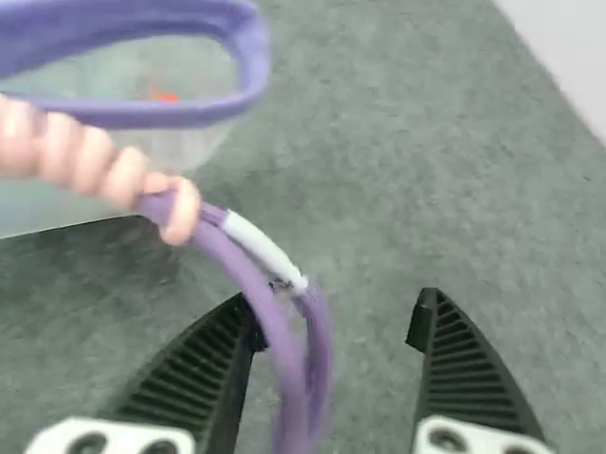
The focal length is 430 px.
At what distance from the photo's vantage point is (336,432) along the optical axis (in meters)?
0.314

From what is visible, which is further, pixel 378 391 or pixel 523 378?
pixel 523 378

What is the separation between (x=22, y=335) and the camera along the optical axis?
26.6cm

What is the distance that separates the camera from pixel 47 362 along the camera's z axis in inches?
10.55

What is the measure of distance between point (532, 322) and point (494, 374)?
1.093ft

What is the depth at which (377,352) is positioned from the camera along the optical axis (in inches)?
13.09

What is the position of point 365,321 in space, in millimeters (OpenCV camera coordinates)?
(41, 73, 333)

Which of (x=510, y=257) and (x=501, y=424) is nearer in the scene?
(x=501, y=424)

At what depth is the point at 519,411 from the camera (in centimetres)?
7.9

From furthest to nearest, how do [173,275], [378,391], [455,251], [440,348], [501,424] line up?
[455,251] → [378,391] → [173,275] → [440,348] → [501,424]

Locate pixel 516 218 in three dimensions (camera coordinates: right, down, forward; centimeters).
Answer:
(18.5, -0.9, 39.0)

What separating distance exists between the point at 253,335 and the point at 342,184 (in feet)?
0.806

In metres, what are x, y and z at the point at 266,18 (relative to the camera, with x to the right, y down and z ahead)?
(-0.038, -0.169, 0.346)

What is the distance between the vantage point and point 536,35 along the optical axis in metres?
0.406

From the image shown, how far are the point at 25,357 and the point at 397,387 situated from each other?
0.257 meters

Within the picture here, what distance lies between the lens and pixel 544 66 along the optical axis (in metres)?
0.422

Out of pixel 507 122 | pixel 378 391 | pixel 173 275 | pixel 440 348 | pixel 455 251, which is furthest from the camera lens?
pixel 507 122

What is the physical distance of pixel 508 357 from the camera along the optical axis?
0.366 metres

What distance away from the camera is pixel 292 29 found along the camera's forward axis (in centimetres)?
35.2

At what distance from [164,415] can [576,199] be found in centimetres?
44.3

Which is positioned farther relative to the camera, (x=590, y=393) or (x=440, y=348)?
(x=590, y=393)

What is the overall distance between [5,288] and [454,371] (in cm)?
28.4

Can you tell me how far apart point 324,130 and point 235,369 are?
0.907 ft
